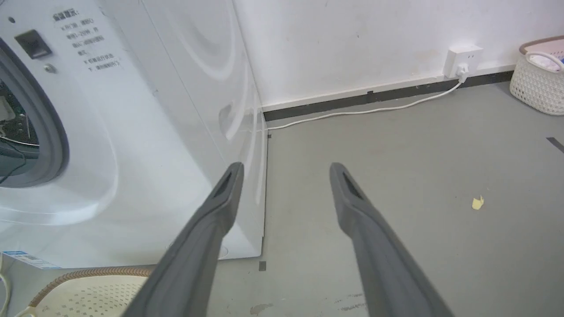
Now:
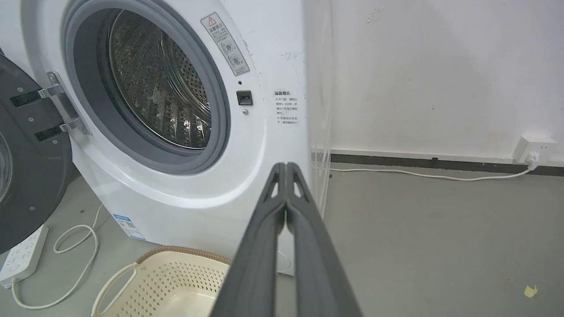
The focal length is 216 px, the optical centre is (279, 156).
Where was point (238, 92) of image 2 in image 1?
[18, 38]
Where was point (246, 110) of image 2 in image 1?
[48, 65]
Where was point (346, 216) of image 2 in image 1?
[290, 175]
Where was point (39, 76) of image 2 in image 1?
out of view
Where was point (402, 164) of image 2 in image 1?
[340, 106]
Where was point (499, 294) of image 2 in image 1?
[449, 215]
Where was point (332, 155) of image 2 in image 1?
[265, 113]
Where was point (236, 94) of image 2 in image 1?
[17, 42]
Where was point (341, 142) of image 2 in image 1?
[271, 97]
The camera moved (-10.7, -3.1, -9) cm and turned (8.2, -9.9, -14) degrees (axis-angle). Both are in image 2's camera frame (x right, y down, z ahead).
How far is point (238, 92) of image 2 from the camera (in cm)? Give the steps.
In image 1: (18, 38)
Lens distortion: too large to triangulate
Depth by eye ~ 31.6 cm
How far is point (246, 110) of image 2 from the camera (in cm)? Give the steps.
In image 1: (48, 65)
Lens distortion: too large to triangulate
Depth by eye ~ 33.0 cm
